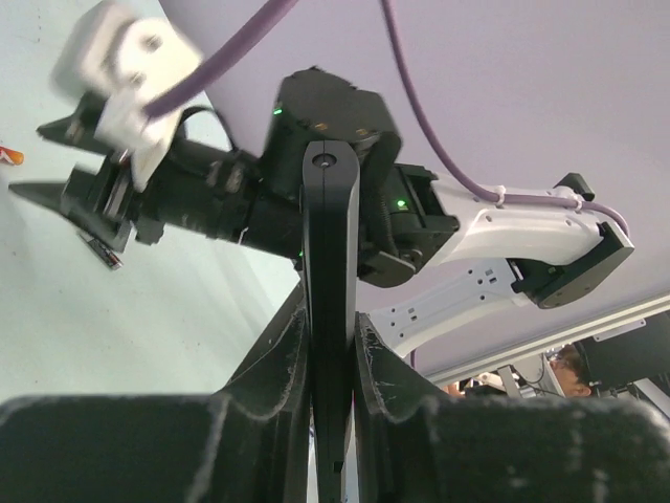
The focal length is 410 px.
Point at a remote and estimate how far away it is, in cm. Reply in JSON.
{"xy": [330, 241], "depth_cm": 9.2}
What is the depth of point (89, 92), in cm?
16.5
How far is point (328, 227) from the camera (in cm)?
9.0
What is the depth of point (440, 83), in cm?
74.2
